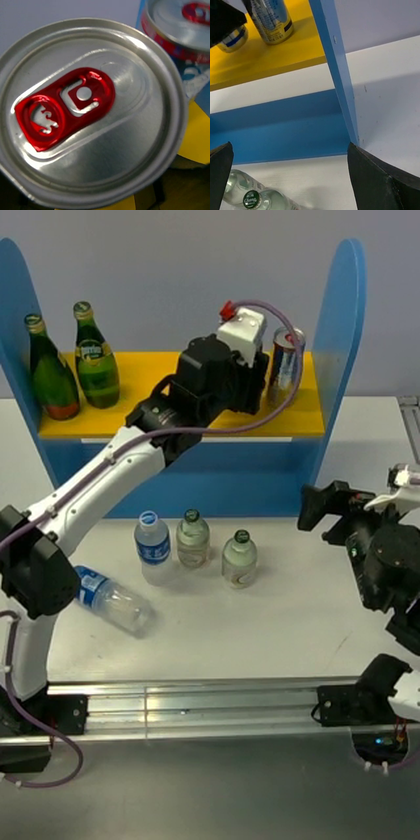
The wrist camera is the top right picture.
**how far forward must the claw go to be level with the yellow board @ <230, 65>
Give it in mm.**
About 193 mm along the axis.

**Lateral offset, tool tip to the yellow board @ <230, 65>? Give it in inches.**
Approximately 3.9 in left.

